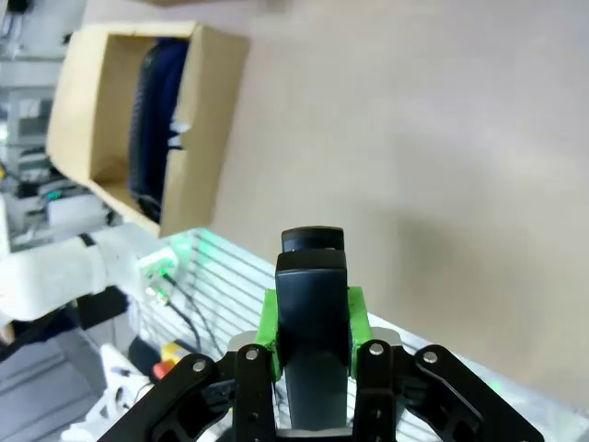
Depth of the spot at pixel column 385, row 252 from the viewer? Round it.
32 centimetres
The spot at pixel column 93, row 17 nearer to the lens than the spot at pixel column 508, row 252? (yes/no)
no
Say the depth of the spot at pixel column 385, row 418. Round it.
8 centimetres
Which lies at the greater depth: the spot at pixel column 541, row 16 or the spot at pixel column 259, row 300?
the spot at pixel column 259, row 300
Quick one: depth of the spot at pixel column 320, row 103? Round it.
32 centimetres
